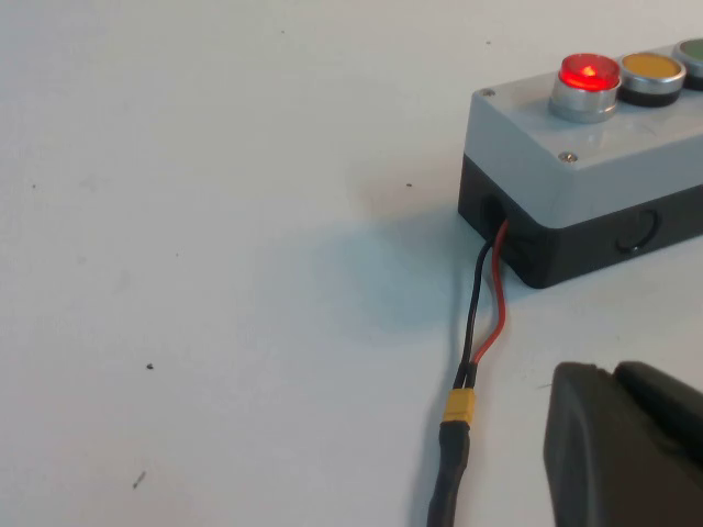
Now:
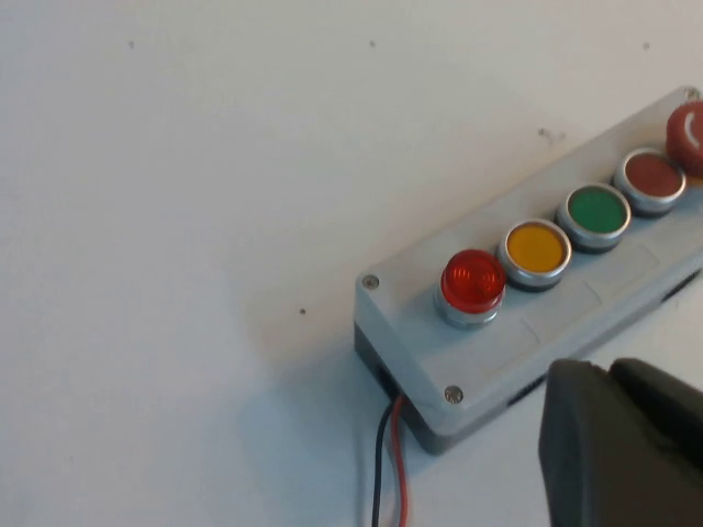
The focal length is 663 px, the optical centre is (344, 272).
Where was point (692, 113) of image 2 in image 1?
out of view
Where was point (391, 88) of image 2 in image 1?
[504, 62]
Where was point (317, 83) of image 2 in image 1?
[438, 56]
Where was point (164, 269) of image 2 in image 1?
[285, 151]
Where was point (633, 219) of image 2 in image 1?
out of view
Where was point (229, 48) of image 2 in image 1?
[363, 33]
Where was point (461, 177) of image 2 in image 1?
hidden
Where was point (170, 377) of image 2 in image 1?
[280, 215]
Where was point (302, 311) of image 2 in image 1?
[408, 185]
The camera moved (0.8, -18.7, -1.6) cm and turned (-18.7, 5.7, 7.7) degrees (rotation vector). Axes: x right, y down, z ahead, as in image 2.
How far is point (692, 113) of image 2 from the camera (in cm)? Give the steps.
In image 1: out of view, so can't triangulate
Depth by eye ≈ 28.7 cm
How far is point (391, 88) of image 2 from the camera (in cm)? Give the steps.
In image 1: (504, 62)
Lens distortion: small
Without the rotation = (504, 62) rotated by (18.7, -5.7, -7.7) degrees = (408, -227)
Disparity in y = -227 - 88 = -315 px
Pixels from centre = -227 - 272 = -499 px
Depth = (focal length * move down - pixels from centre * move ahead) / disparity = (663 * (-18.7) - (-499) * (-1.6)) / (-315) = (-12398.1 - 798.4) / (-315) = -13196.5 / (-315) = 41.9 cm
